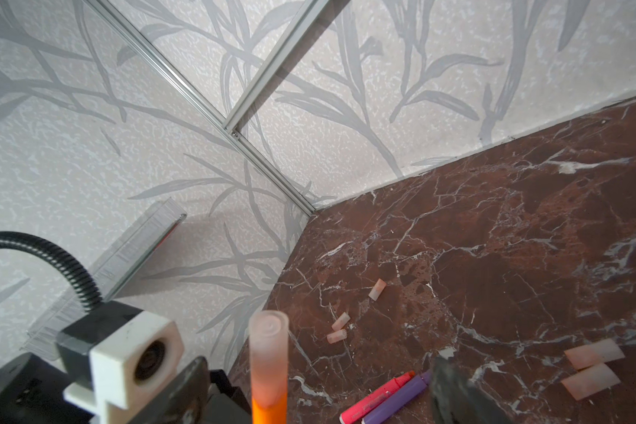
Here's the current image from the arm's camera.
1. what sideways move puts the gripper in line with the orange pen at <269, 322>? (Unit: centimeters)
left 1.7 cm
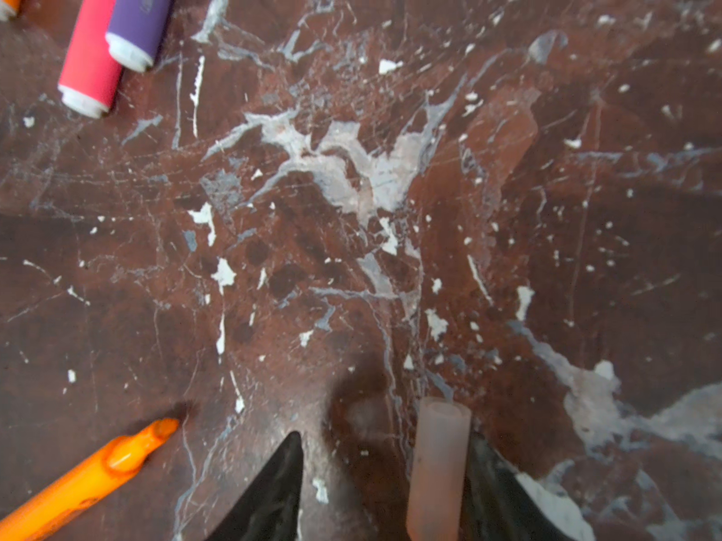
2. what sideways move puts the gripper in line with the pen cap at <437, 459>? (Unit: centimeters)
right 1.9 cm
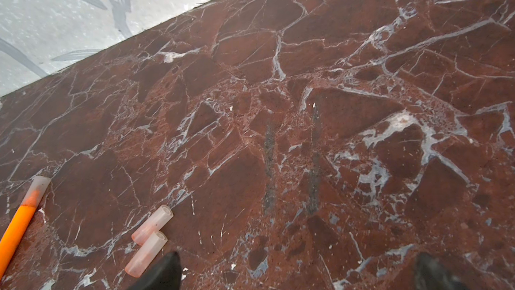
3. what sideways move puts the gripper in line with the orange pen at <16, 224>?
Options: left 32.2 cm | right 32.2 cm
left 32.2 cm
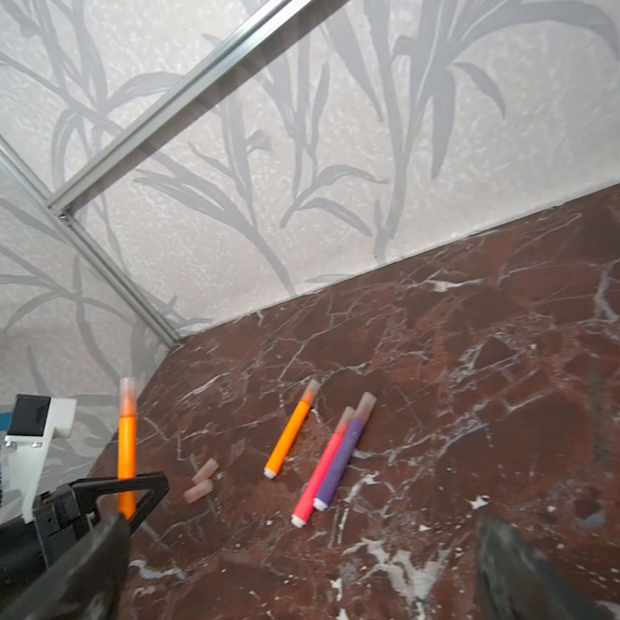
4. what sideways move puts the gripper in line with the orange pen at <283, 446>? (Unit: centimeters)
left 1.3 cm
